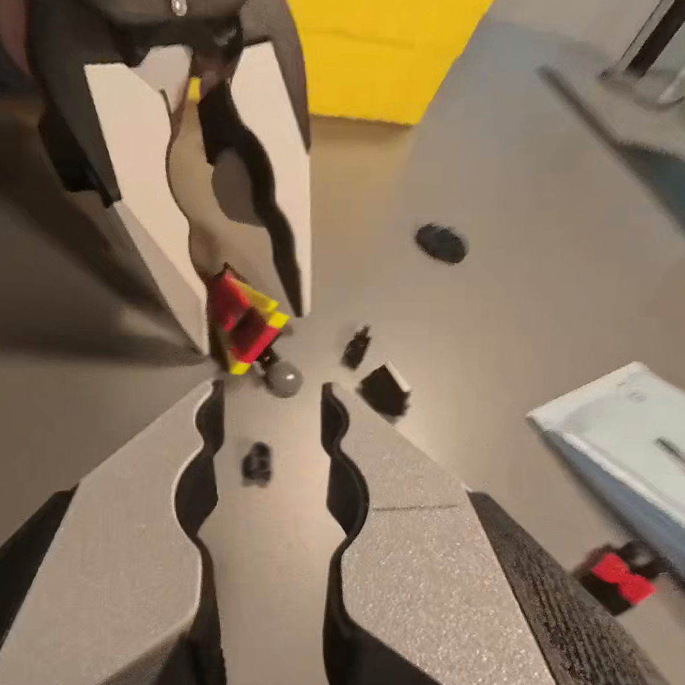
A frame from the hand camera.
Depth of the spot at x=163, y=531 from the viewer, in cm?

7.9 cm

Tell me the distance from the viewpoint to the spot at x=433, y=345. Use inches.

10.8 in

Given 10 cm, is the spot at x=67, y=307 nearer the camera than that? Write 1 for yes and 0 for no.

0

